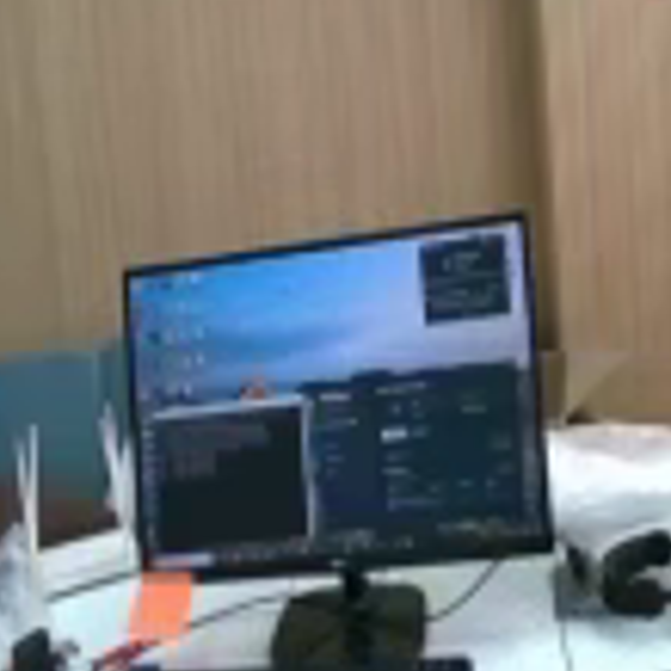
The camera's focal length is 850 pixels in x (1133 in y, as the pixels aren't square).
point column 458, row 637 distance to camera: 3.7 feet.
range to point column 501, row 569: 4.1 feet.
viewer distance to point column 138, row 58: 8.9 feet.
point column 501, row 569–point column 557, row 187 distance: 5.0 feet.
depth of point column 557, row 187: 8.5 feet.
point column 329, row 21 depth: 9.0 feet.
camera range to point column 612, row 212: 8.5 feet.
Euclidean point column 452, row 403–point column 329, row 21: 6.1 feet.
